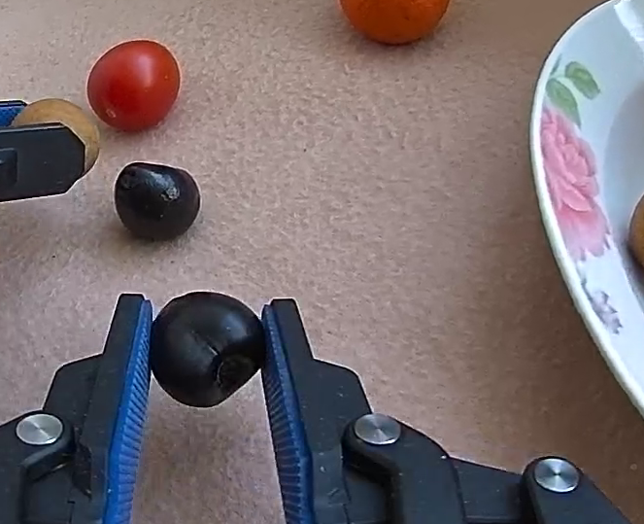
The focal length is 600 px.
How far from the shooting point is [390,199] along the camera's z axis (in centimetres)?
17.3

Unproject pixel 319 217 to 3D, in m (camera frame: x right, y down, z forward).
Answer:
(-0.001, -0.013, 0.172)

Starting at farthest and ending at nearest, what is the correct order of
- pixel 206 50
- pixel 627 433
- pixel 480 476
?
pixel 206 50 > pixel 627 433 > pixel 480 476

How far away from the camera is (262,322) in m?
0.118

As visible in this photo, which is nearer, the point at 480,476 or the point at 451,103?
the point at 480,476

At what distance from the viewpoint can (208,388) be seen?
10.9cm

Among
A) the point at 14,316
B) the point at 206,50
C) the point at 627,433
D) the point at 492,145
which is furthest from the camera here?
the point at 206,50

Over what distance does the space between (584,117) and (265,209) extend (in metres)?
0.097

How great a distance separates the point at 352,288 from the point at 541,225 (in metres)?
0.058

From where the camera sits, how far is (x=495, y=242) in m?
0.164

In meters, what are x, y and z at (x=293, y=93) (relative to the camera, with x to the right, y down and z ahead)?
(-0.009, -0.057, 0.198)

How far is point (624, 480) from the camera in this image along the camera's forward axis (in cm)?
12.6

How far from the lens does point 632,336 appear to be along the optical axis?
0.394 ft

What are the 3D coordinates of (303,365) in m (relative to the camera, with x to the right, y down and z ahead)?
(-0.003, 0.017, 0.100)

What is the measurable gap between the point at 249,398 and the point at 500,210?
0.286 ft

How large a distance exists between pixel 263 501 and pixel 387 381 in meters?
0.041

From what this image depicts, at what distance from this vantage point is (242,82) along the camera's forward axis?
8.00 inches

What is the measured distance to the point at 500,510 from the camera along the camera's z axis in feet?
0.247

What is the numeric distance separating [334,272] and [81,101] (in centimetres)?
11.9

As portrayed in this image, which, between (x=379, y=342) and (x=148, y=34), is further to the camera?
(x=148, y=34)

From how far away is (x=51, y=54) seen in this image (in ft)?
0.719

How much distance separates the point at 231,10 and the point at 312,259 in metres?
0.121

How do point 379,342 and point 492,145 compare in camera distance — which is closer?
point 379,342
